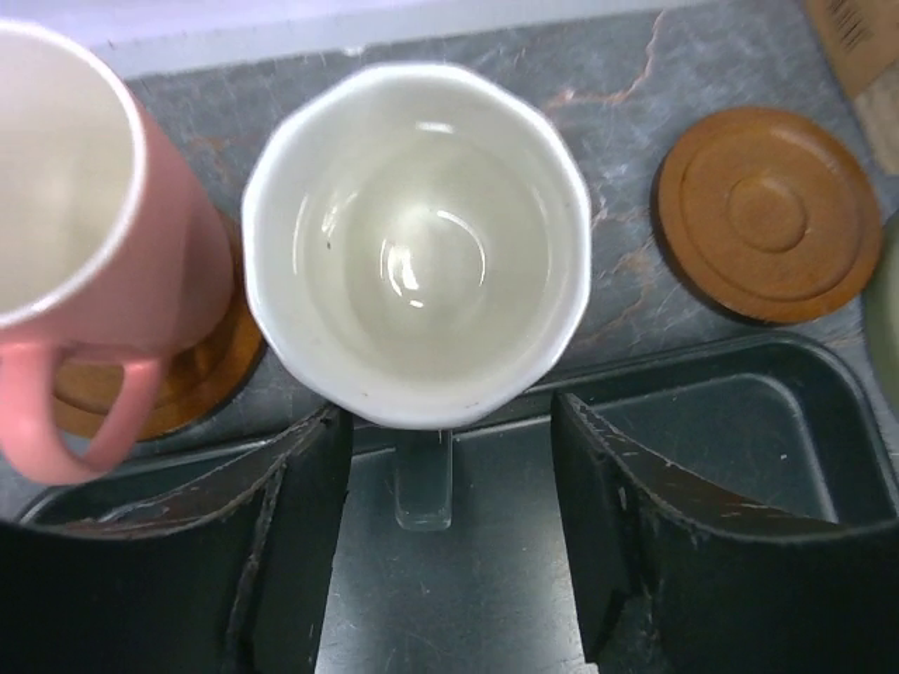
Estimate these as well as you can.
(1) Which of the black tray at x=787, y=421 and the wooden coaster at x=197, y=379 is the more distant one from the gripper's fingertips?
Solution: The black tray
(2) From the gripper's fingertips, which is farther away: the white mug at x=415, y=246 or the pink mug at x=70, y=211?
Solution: The pink mug
